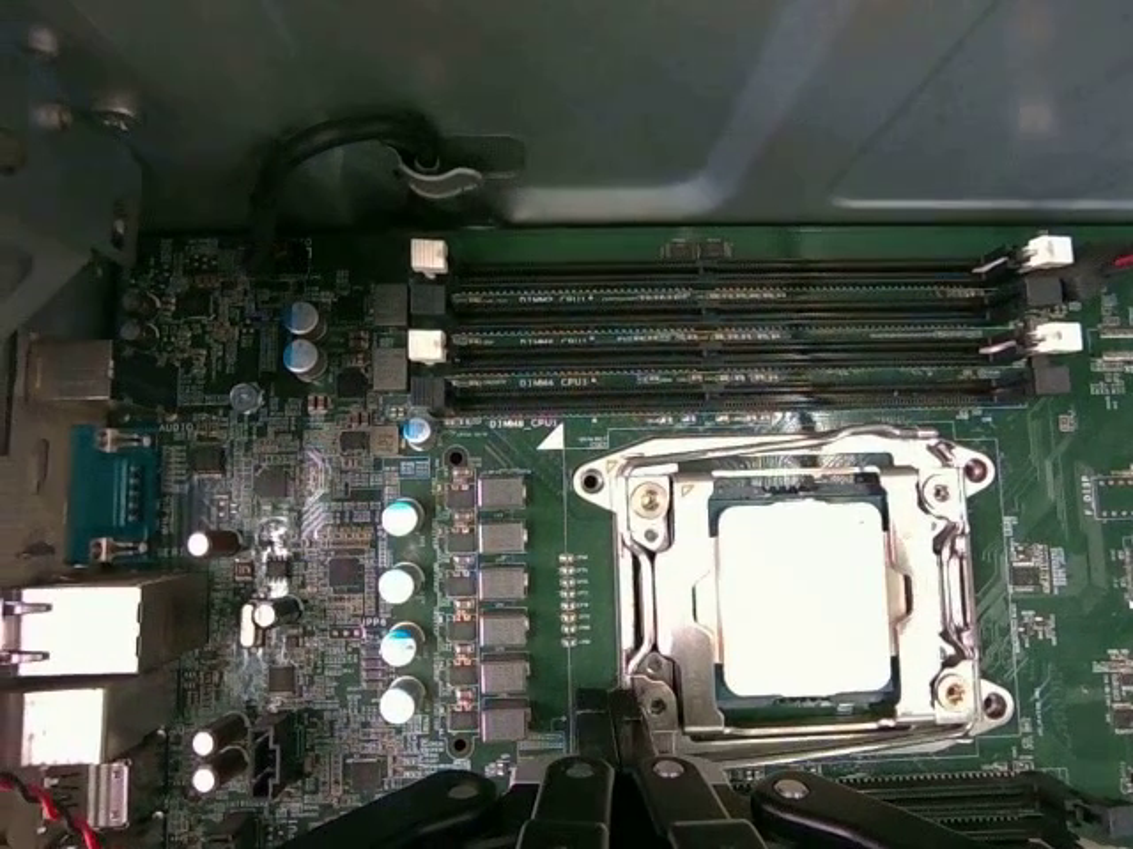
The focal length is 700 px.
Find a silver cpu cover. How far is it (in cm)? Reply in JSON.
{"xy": [797, 602], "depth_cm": 15.7}
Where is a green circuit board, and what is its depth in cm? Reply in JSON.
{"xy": [308, 467], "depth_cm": 16.5}
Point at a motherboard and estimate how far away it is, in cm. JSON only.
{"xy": [431, 455], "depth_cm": 16.6}
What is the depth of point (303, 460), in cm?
16.5
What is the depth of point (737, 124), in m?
0.14
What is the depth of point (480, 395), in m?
0.17
